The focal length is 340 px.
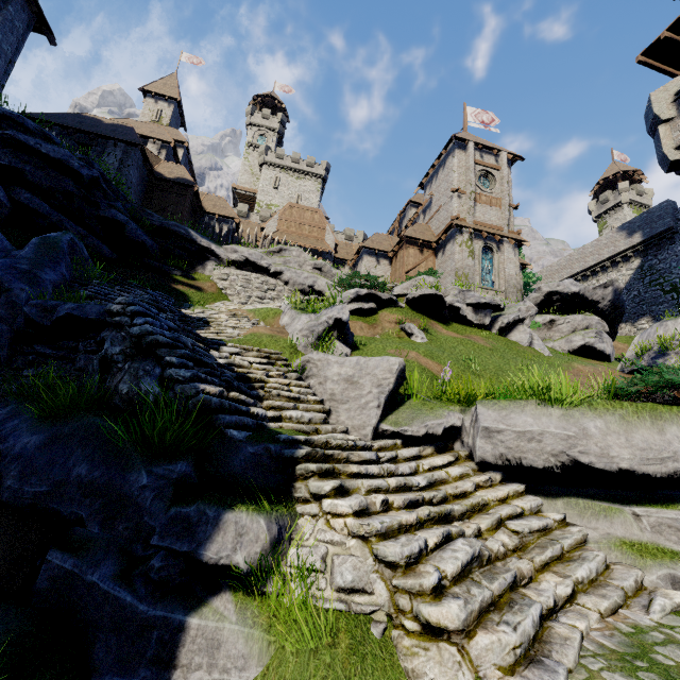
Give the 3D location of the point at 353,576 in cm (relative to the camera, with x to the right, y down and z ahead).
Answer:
(13, 229, 329)

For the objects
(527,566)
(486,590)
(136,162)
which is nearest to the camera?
(486,590)

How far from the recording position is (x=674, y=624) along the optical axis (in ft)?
12.3

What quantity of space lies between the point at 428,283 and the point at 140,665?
15323 mm

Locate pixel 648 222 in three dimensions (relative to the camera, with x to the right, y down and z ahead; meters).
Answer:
(26.01, -9.90, 28.66)

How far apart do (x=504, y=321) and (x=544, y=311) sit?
7461 mm

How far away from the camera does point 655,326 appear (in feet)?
51.4

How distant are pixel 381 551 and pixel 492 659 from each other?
1088 mm

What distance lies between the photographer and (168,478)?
142 inches

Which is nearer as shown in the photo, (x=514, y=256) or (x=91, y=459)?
(x=91, y=459)

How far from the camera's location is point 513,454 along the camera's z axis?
5758 mm

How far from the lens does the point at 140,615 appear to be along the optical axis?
3.24 m

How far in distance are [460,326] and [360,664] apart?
49.6 feet

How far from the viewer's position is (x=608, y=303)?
22.5m

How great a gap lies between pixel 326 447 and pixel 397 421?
1.97m

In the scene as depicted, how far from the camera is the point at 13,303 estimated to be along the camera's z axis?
7.17 m

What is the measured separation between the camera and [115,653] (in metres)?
3.15

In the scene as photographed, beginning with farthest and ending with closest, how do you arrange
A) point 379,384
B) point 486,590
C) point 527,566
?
1. point 379,384
2. point 527,566
3. point 486,590

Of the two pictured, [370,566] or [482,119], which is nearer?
[370,566]

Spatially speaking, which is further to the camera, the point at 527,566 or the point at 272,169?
the point at 272,169

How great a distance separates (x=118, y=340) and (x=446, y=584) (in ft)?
19.7

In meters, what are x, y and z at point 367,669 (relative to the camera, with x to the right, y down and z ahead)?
(0.22, 2.71, 2.80)

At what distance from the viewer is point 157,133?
99.9 ft
